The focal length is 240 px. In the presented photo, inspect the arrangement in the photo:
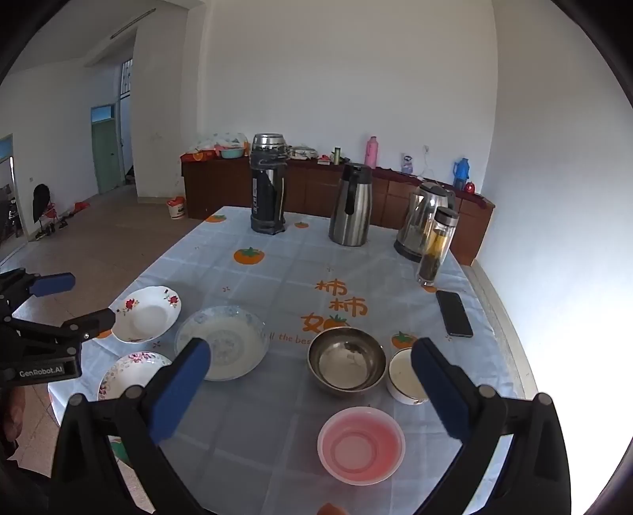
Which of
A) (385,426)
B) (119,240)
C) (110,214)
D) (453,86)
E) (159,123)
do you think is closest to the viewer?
(385,426)

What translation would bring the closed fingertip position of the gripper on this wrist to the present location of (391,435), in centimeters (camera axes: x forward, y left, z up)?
(13.7, -11.3, -19.0)

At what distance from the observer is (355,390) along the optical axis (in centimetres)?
33.1

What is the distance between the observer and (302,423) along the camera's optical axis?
314 millimetres

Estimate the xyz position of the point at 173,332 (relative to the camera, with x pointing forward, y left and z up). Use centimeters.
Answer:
(42.9, 28.0, -12.5)

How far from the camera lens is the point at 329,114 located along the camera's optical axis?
2.29m

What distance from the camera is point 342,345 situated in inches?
15.62

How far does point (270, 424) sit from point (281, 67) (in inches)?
122.94

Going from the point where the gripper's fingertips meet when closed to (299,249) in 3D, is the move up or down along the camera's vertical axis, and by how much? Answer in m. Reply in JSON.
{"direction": "up", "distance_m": 0.103}

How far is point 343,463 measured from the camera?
0.26 m

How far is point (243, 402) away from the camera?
33.3 cm

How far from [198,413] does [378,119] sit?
110.94 inches

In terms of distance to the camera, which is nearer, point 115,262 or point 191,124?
point 115,262

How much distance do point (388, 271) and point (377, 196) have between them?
6.010 ft

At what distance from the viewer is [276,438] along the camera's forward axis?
28.9 cm

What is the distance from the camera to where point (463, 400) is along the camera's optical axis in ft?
0.21

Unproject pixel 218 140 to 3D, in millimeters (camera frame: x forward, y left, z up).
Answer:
(2437, 1078, 1552)

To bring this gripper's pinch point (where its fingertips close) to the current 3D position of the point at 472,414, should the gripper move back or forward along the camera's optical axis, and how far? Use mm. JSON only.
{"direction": "back", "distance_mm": 72}

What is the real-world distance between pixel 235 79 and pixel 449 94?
2512mm

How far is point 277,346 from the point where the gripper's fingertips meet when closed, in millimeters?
330

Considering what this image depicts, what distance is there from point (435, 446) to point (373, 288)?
0.41 meters

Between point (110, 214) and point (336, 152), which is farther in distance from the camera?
point (110, 214)

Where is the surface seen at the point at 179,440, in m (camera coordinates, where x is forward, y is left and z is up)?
(0.257, 0.194, -0.253)

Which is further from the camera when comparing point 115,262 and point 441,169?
point 441,169

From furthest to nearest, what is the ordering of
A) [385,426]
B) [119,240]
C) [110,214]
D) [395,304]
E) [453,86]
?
[110,214] > [119,240] > [453,86] > [395,304] > [385,426]

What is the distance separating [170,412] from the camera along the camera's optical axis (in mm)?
69

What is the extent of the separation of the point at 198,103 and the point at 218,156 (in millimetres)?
937
